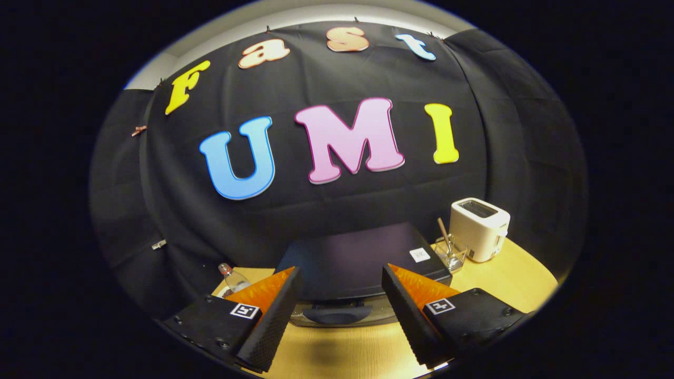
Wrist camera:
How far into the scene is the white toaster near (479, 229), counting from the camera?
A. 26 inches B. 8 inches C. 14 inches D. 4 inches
C
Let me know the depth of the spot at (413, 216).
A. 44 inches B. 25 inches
B
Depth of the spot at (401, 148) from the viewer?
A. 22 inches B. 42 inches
A
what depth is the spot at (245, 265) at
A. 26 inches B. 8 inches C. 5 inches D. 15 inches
A
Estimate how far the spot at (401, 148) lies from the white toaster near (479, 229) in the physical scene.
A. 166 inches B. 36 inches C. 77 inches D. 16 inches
D
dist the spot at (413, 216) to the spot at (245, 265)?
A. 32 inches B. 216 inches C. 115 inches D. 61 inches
A
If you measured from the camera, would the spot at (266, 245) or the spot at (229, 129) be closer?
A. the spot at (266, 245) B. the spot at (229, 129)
B
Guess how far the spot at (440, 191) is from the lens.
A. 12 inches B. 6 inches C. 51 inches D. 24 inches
D
